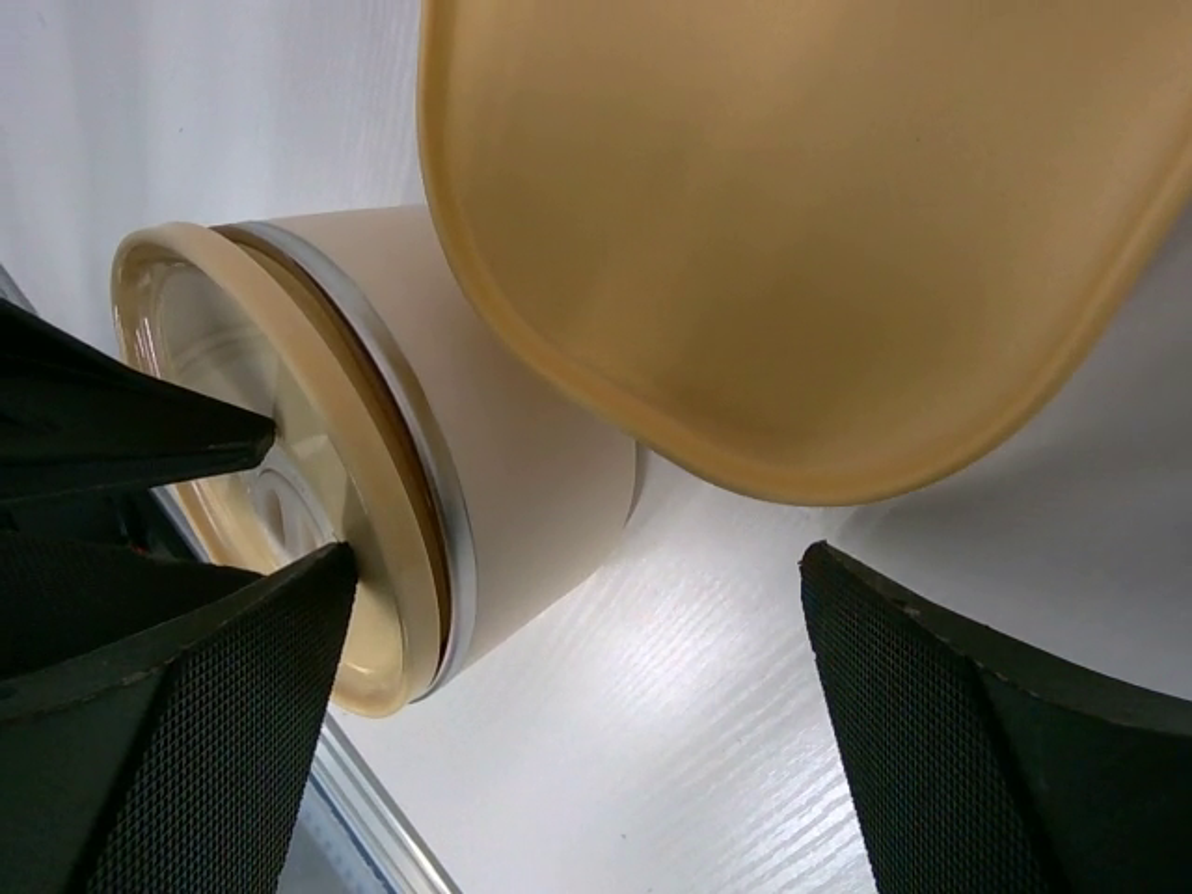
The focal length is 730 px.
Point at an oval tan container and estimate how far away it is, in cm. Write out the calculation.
Location: (477, 494)
Endpoints: (183, 224), (528, 621)
Apparent size = sqrt((528 - 183)^2 + (621 - 224)^2) = 526 px
Actual size ≈ 10.4 cm
Distance from the camera = focal length * actual size / apparent size = 730 * 10.4 / 526 = 14.4 cm
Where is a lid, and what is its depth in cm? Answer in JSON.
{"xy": [812, 241], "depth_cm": 8.7}
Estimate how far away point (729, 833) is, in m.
0.21
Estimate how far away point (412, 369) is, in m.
0.13
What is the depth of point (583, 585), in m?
0.21
